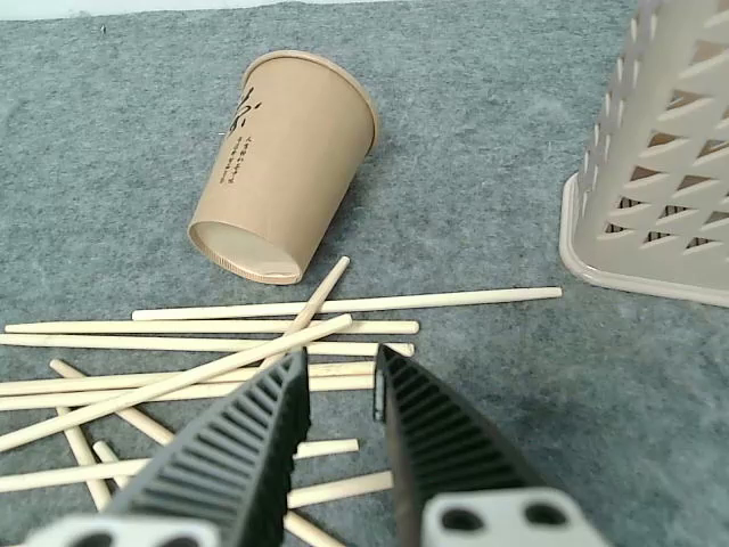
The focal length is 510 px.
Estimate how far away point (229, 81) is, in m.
0.328
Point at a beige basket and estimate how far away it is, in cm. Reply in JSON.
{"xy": [646, 199], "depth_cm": 17.2}
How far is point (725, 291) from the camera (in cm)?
19.9
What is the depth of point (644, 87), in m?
0.146
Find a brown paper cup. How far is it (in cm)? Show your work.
Location: (297, 141)
Endpoints: (248, 277), (326, 60)
Apparent span = √((326 - 248)² + (277 - 60)²) = 231 px
Real span ≈ 9.9 cm
Distance from the camera = focal length · real span / apparent span = 510 · 9.9 / 231 = 21.9 cm
